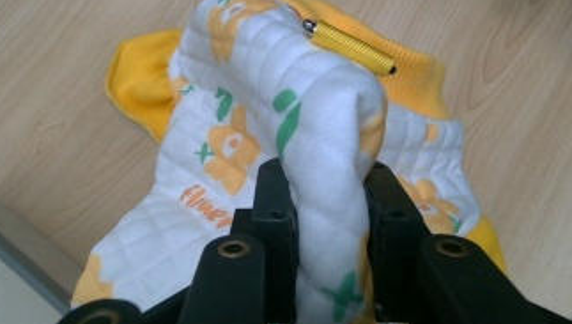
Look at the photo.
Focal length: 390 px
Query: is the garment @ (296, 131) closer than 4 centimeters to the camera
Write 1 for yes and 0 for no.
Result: 0
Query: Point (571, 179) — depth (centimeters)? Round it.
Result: 28 centimeters.
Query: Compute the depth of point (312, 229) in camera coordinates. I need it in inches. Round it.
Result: 3 inches.
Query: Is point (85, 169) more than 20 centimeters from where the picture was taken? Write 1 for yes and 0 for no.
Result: 1
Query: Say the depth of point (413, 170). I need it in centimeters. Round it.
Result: 16 centimeters.
